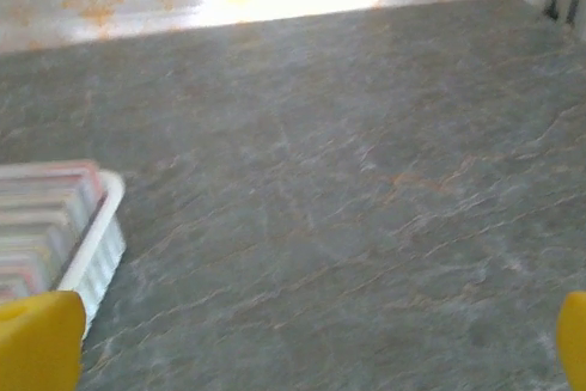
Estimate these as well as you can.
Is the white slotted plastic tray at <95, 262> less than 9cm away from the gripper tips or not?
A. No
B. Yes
A
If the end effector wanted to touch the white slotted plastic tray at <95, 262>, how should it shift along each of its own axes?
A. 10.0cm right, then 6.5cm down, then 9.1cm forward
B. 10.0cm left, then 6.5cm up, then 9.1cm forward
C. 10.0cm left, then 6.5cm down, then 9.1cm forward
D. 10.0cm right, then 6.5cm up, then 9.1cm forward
C
